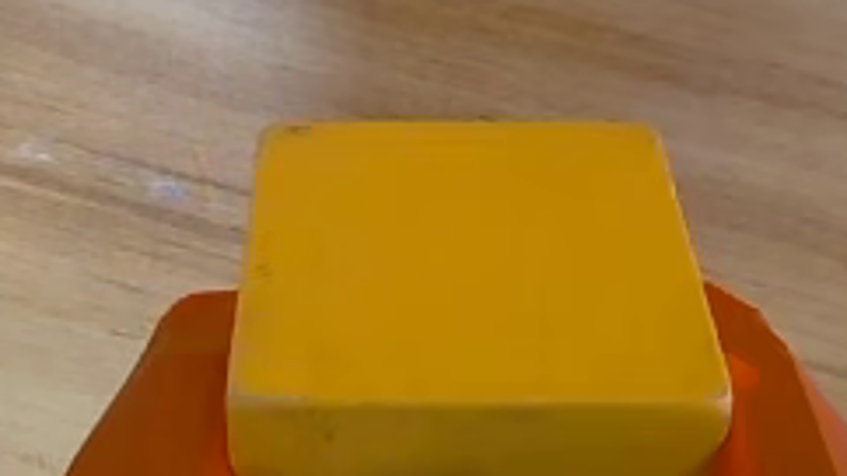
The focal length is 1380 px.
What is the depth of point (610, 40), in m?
0.173
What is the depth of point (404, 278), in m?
0.123
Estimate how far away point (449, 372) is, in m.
0.115
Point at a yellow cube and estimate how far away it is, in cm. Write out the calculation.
Location: (477, 404)
Opposite edges: (229, 395), (726, 395)
Apparent span = 726 − 229 = 497 px
Physical span ≈ 4.1 cm
Distance from the camera = focal length × physical span / apparent span = 1380 × 4.1 / 497 = 11.4 cm
